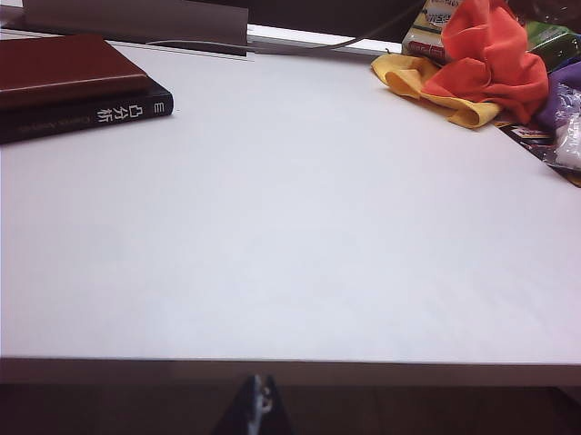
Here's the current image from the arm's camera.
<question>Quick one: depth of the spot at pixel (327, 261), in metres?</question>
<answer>0.307 m</answer>
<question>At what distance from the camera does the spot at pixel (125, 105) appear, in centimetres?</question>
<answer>43.1 cm</answer>
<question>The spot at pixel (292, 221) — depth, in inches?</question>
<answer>13.4 in</answer>
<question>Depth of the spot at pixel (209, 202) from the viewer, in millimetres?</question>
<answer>347 mm</answer>
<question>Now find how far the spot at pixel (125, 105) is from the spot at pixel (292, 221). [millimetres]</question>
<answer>227 mm</answer>
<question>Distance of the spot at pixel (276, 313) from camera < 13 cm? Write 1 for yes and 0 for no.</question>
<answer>0</answer>
